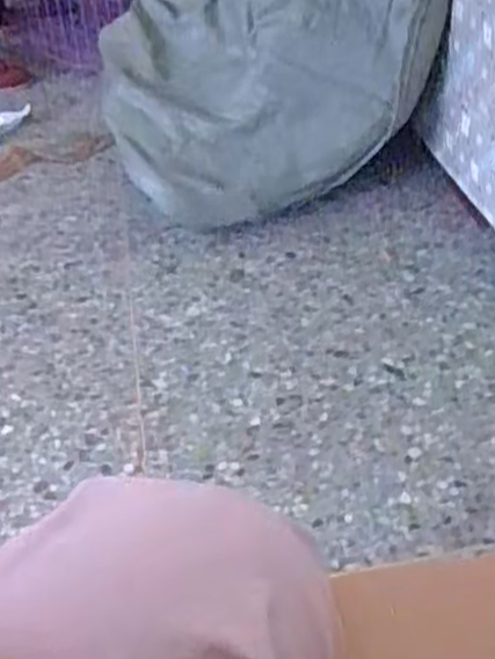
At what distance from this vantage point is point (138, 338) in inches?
50.77

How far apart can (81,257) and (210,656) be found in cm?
125.5

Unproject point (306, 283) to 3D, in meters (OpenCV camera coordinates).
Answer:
(0.093, -0.073, 1.369)

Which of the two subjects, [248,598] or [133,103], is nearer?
[248,598]

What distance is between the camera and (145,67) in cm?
145.8

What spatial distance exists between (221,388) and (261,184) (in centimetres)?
41.9

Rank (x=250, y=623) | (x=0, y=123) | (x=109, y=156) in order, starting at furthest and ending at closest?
(x=0, y=123) > (x=109, y=156) > (x=250, y=623)

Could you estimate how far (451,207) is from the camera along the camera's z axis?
147.2 centimetres

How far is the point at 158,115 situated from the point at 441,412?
72.6cm

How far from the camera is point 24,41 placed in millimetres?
2228

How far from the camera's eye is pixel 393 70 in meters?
1.354

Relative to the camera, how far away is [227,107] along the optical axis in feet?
4.690

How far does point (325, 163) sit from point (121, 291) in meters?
0.403

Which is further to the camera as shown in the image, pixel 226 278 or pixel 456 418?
pixel 226 278

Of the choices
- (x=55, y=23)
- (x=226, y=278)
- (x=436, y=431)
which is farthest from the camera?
(x=55, y=23)

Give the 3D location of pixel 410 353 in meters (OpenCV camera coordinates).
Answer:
(0.228, 0.034, 1.212)

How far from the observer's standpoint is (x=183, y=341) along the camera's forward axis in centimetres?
127.9

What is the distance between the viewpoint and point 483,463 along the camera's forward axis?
3.431ft

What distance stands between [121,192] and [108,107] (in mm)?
175

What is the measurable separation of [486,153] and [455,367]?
1.084ft

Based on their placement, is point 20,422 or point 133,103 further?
point 133,103

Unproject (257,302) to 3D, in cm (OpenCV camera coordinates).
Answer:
(1.6, -4.1, 134.7)

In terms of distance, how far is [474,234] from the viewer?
1.402m
